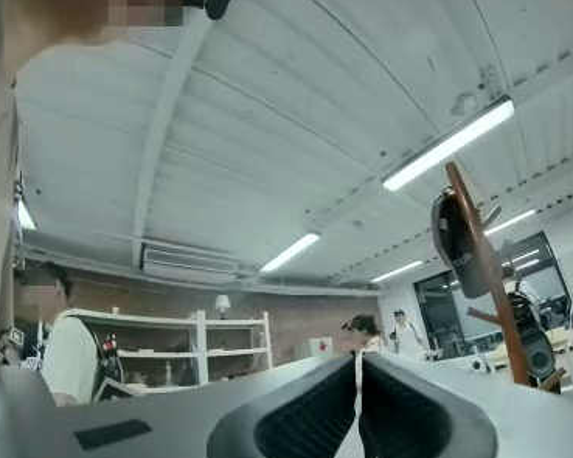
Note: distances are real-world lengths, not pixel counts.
The spot at pixel <205, 129> and the spot at pixel <258, 90> sit about 1.8 feet from each other.
Comparing the spot at pixel <258, 90> with the spot at pixel <258, 289>, the nearer to the camera is the spot at pixel <258, 90>.
Relative to the camera, the spot at pixel <534, 165> sits at a depth of 6.2 feet.
In camera coordinates, the spot at pixel <536, 253> has a depth of 10.1 feet.
The spot at pixel <402, 233> sits 11.7 feet from the camera.
Of the spot at pixel <205, 129> and the spot at pixel <373, 173>, the camera is farther from the spot at pixel <373, 173>.
